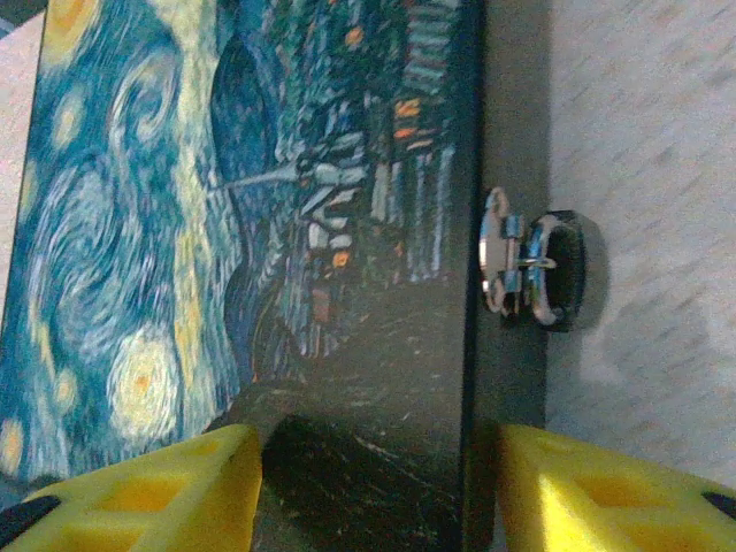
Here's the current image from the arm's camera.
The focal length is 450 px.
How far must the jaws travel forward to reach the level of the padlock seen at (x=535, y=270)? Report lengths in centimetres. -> 3 centimetres
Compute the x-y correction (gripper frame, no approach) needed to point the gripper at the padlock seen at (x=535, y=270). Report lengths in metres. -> Right 0.04 metres, up 0.03 metres
